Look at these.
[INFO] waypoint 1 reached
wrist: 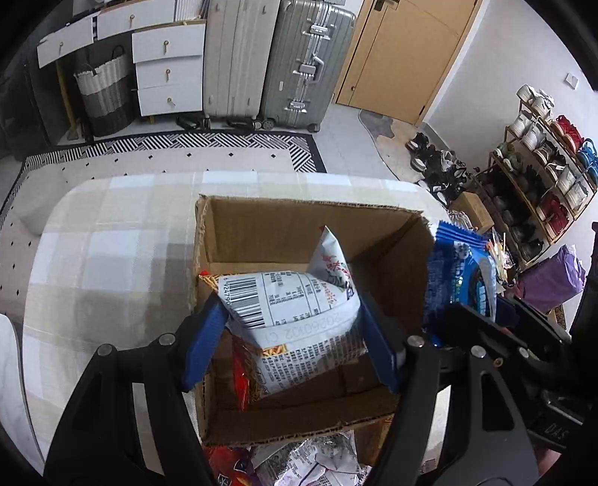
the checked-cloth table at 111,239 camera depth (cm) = 23.4
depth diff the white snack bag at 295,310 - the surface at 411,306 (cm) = -12.4
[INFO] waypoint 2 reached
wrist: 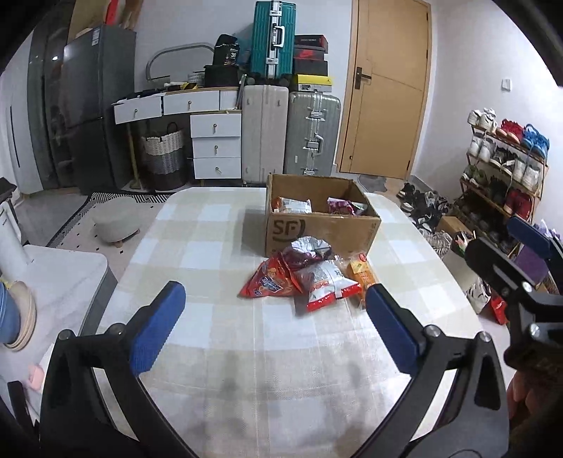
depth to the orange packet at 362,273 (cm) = 38.6
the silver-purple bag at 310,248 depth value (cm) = 39.1
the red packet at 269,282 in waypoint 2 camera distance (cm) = 37.5
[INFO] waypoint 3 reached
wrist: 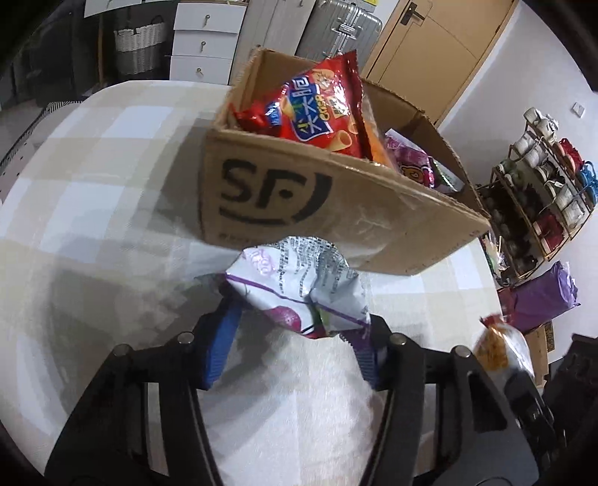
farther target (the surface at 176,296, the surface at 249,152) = surface at 176,296
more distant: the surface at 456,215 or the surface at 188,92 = surface at 188,92
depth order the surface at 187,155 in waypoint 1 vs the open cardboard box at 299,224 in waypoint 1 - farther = surface at 187,155 in waypoint 1
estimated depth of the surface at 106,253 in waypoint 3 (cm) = 15.1
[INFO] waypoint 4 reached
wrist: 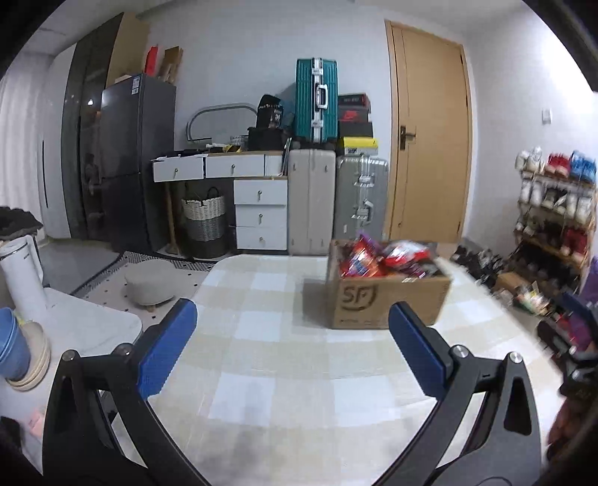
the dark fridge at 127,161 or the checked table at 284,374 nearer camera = checked table
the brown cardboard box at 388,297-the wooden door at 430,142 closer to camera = brown cardboard box
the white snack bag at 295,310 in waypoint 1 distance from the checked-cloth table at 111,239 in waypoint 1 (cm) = 28.5
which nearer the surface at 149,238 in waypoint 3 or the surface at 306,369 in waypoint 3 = surface at 306,369 in waypoint 3
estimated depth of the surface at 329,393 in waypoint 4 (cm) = 31.3
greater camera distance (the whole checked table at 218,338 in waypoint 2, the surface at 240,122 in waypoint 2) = surface at 240,122 in waypoint 2
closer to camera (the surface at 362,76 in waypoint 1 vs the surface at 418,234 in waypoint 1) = surface at 418,234 in waypoint 1
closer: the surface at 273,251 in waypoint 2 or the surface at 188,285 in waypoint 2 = surface at 188,285 in waypoint 2
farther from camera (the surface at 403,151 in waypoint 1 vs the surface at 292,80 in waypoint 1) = surface at 403,151 in waypoint 1
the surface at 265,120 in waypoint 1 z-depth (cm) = 127.5
